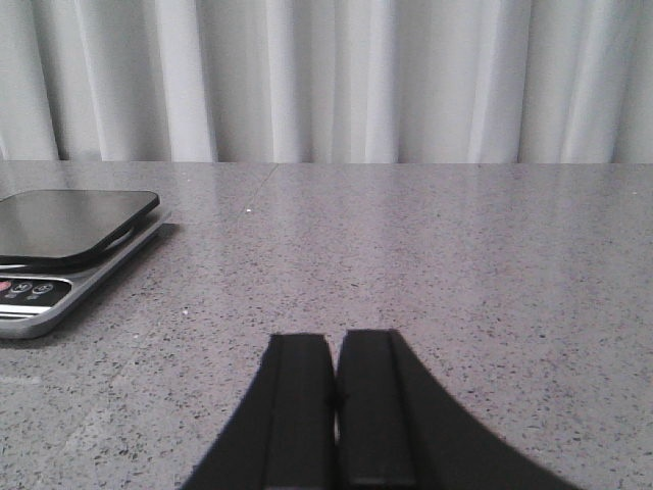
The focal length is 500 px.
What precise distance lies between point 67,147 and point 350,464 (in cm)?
80.7

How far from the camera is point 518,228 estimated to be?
1.524 ft

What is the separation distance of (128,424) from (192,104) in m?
0.537

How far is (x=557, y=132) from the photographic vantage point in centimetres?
67.6

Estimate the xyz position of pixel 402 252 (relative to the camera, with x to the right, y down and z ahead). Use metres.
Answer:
(0.066, 0.016, 0.419)

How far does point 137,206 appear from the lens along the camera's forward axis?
0.427 m

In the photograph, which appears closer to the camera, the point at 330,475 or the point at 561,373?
the point at 330,475

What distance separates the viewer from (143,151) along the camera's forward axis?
0.753 metres

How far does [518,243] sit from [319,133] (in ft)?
1.179

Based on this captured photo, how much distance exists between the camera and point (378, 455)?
7.2cm

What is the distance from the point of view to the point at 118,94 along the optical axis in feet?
2.327

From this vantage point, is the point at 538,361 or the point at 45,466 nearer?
the point at 45,466

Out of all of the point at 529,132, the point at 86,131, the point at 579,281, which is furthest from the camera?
the point at 86,131

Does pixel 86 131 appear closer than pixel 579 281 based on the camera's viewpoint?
No

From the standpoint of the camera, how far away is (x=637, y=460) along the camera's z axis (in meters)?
0.216

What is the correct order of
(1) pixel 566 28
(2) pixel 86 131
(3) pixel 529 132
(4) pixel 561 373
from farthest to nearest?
(2) pixel 86 131 → (3) pixel 529 132 → (1) pixel 566 28 → (4) pixel 561 373

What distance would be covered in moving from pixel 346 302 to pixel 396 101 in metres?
0.409

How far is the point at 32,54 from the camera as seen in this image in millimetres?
700

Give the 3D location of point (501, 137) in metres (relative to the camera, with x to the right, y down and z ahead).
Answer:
(0.240, -0.129, 0.681)

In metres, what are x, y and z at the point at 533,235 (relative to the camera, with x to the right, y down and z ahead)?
(0.186, 0.002, 0.448)

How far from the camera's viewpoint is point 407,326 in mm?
316

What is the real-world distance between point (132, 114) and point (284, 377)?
72.4cm

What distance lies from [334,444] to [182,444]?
0.585 feet
